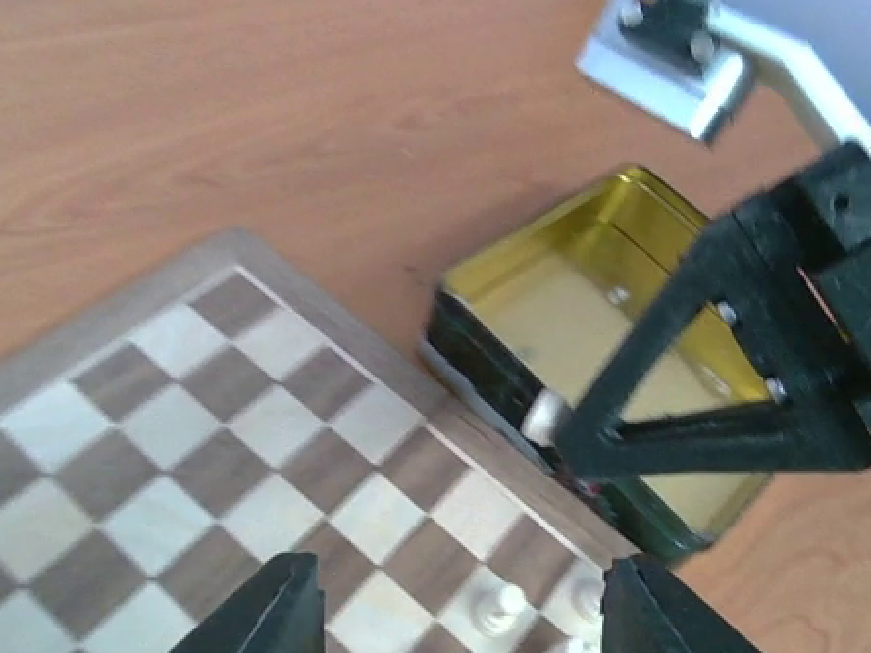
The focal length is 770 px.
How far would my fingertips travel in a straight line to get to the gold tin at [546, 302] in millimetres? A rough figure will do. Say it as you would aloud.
three hundred forty-nine millimetres
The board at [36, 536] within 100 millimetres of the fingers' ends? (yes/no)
no
